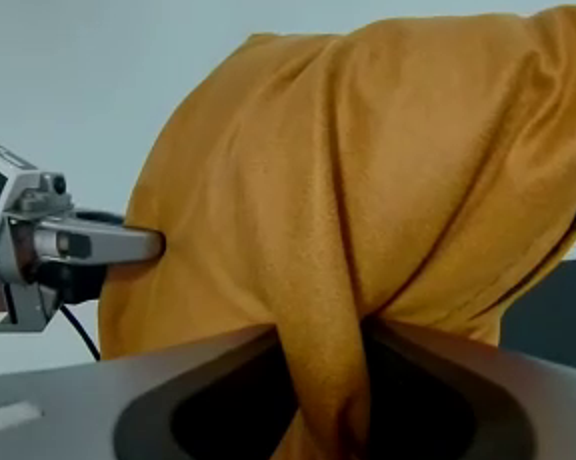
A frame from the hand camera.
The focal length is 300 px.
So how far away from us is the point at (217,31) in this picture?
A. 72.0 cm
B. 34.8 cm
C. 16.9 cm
A
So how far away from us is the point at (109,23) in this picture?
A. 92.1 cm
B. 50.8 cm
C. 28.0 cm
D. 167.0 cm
A
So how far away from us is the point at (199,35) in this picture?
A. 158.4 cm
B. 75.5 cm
B
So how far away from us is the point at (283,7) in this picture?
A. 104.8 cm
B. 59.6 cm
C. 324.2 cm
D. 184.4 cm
B
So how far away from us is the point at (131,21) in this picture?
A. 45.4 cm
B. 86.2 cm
B
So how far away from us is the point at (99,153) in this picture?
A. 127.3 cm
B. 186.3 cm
A
